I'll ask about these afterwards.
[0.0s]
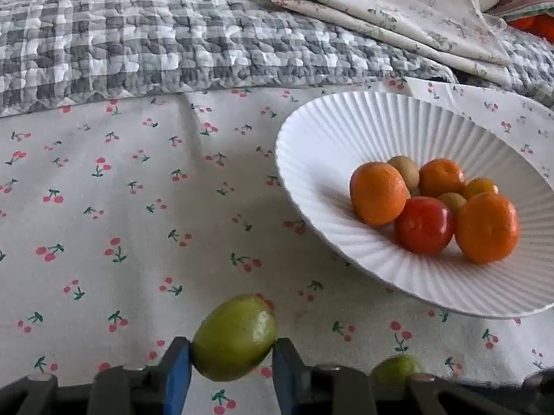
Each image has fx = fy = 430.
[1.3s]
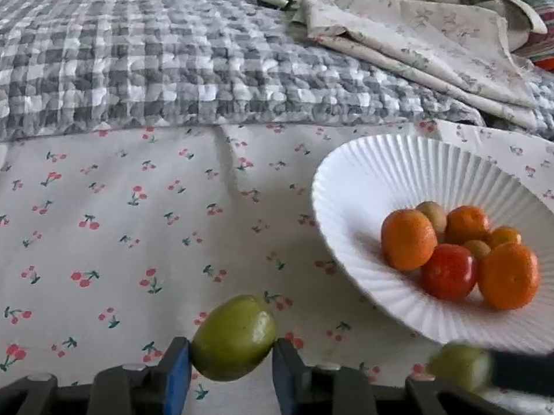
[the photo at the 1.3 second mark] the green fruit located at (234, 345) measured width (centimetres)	3.2
